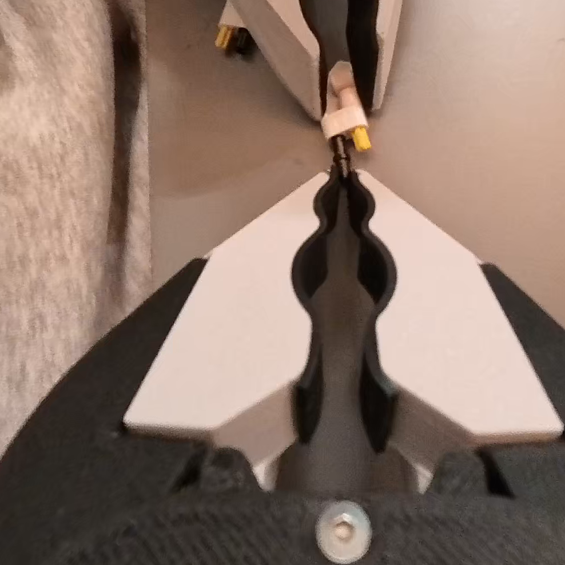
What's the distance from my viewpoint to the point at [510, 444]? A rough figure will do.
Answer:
6 cm
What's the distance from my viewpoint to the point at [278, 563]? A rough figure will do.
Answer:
5 cm
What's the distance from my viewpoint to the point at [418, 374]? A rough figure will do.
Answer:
7 cm
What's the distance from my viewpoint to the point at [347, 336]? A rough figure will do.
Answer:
15 cm
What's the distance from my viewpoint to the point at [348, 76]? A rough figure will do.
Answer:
15 cm
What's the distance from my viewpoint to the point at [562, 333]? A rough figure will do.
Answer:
7 cm
